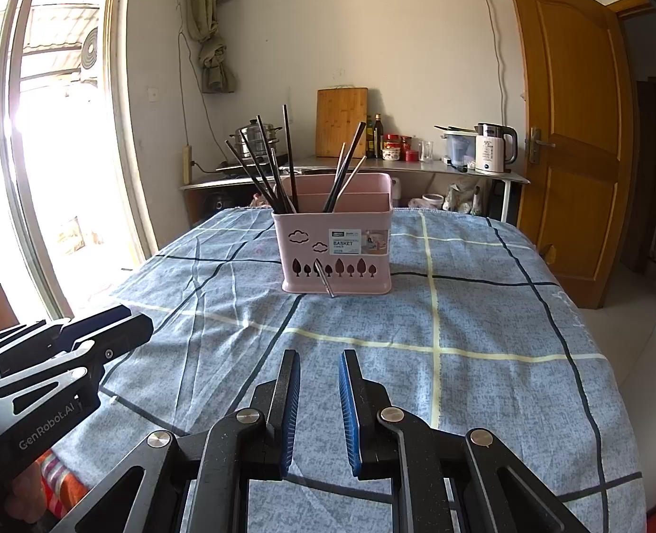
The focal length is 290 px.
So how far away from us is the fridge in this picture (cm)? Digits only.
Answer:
fridge not found
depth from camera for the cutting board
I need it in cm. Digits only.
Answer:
157.2
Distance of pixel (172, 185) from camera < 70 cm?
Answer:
no
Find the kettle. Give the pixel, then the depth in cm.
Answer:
(491, 148), 107.3 cm
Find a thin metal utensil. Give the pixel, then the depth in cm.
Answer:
(323, 278), 37.6 cm
